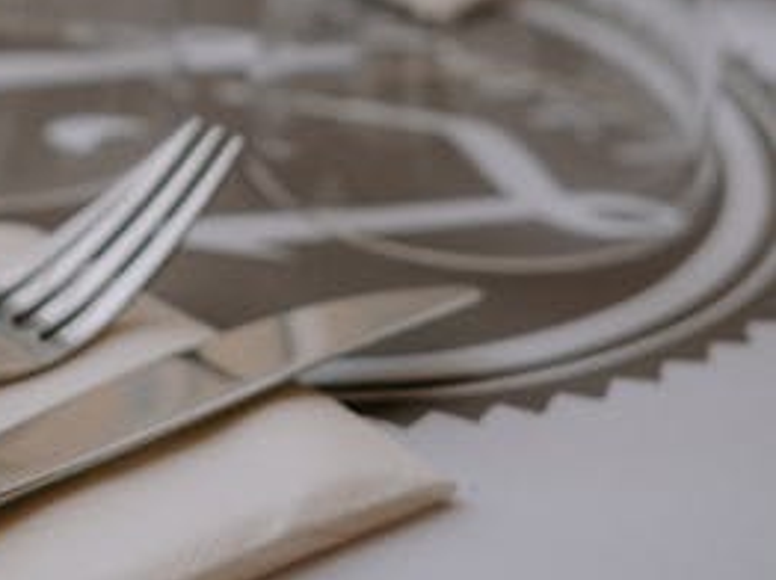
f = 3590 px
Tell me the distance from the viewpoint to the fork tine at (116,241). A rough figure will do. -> Roughly 48cm.
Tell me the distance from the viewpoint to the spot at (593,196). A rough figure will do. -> Roughly 53cm.
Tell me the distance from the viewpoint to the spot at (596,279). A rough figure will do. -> Roughly 50cm.
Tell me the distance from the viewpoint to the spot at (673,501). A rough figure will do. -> Roughly 45cm.
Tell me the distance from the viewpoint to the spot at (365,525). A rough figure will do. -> Roughly 44cm.
